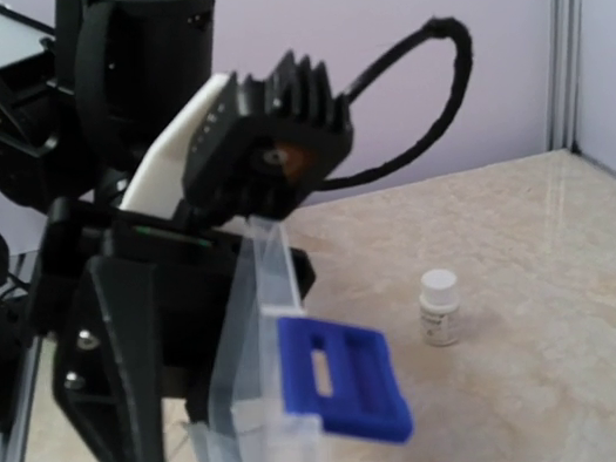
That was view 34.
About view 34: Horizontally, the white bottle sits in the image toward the right.
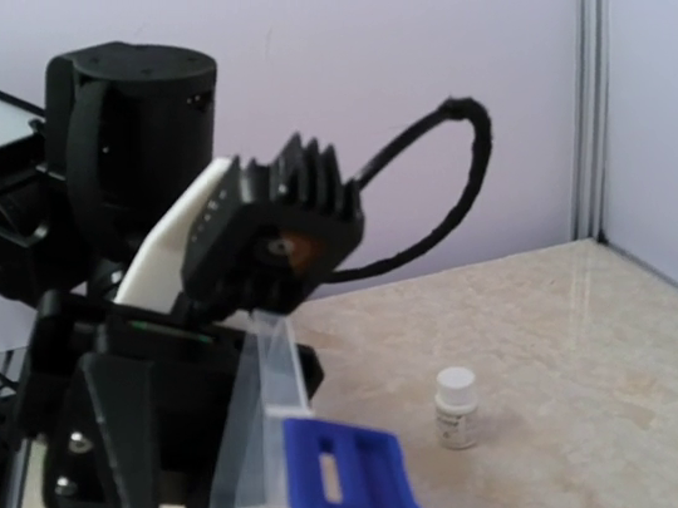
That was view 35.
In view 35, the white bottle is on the right.
